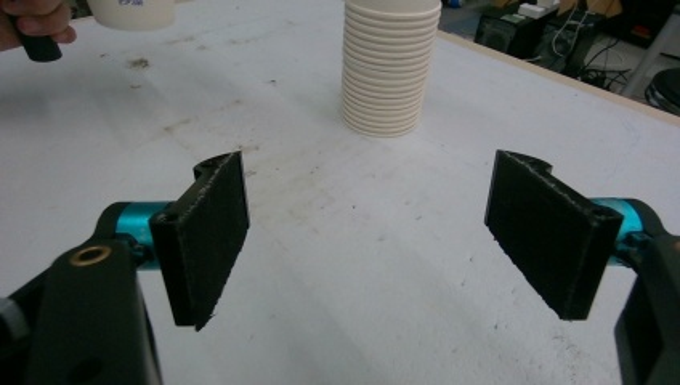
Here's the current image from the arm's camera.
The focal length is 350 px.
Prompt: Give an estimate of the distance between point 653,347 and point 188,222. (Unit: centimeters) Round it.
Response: About 9 centimeters.

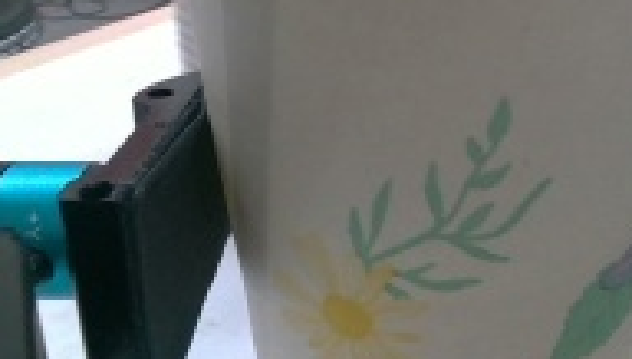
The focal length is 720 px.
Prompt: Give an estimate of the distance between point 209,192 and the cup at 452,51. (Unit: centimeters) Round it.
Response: About 4 centimeters.

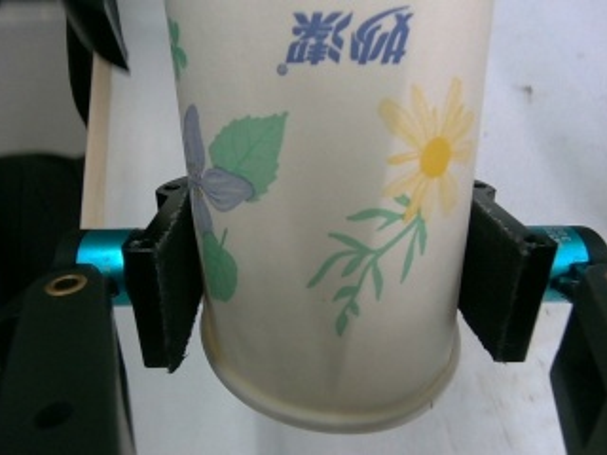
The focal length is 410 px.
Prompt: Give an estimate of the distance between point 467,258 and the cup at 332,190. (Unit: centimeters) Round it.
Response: About 4 centimeters.

